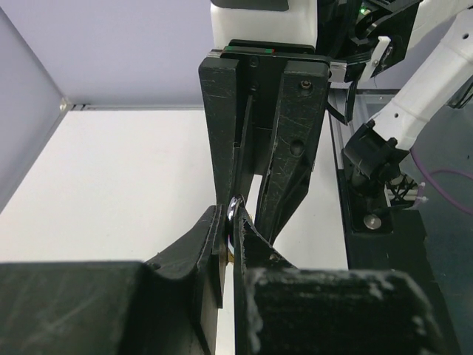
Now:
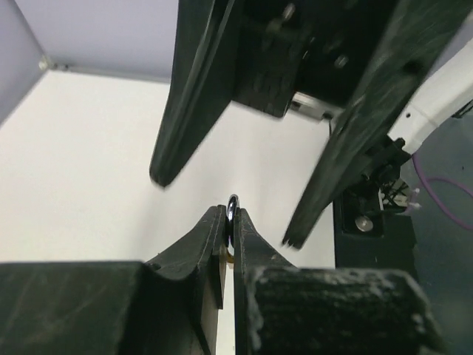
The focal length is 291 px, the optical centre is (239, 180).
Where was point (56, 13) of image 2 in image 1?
[71, 61]
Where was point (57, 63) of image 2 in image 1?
[75, 103]
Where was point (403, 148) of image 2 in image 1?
[397, 146]
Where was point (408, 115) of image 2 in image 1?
[396, 115]
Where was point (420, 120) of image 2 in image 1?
[407, 119]
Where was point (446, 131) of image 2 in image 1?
[447, 122]
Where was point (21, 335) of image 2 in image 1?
on the gripper
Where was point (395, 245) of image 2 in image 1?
[406, 240]
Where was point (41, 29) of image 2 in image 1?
[59, 76]
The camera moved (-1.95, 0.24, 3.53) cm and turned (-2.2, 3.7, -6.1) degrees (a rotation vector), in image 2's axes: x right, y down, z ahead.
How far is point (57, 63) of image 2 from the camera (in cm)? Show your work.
Match in image 1: (75, 103)
Lens distortion: small
With the camera's turn undone = (75, 103) rotated by (2.2, -3.7, 6.1) degrees = (57, 69)
Shift in y = 69 - 63 = 6 px, too small to triangulate
Estimated depth ~ 75.8 cm
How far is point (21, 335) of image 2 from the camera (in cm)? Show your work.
Match in image 1: it moves with the camera, so can't triangulate
Estimated depth ~ 3.0 cm
